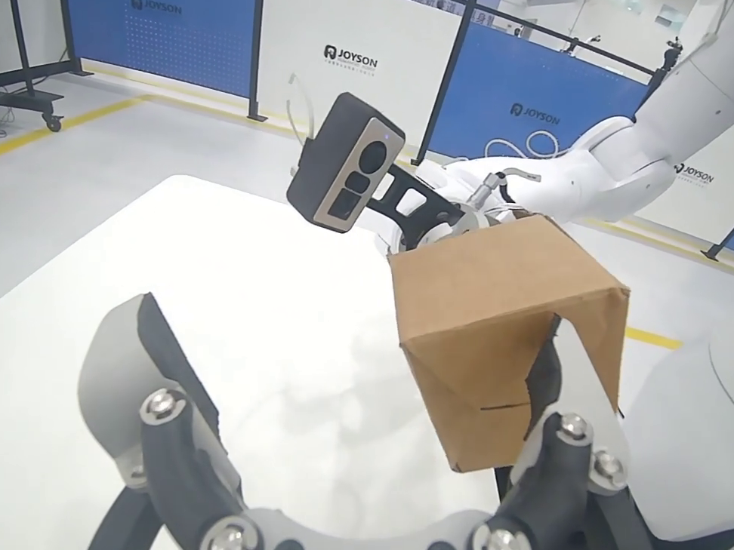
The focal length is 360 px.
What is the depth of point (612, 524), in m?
0.07
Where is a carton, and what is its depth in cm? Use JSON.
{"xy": [504, 306], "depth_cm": 13.6}
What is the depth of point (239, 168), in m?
2.17
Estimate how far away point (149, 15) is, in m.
2.55
